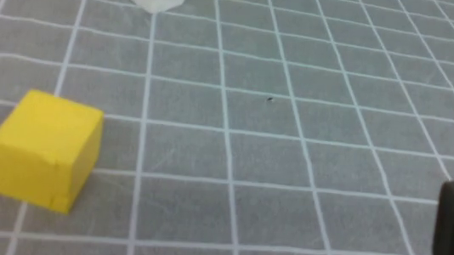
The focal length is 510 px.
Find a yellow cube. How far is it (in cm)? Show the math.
Location: (52, 133)
Edge pixels: (29, 201), (62, 99)
Span in pixels = sqrt((62 - 29)^2 + (201 - 99)^2) = 107 px
Physical span ≈ 4.7 cm
Depth = focal length * physical span / span in pixels = 510 * 4.7 / 107 = 22.4 cm
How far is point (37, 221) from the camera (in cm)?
22.6
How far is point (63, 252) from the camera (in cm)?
21.8
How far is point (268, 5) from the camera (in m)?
0.432
